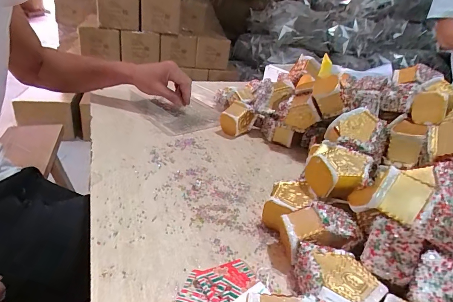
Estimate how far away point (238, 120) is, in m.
0.610
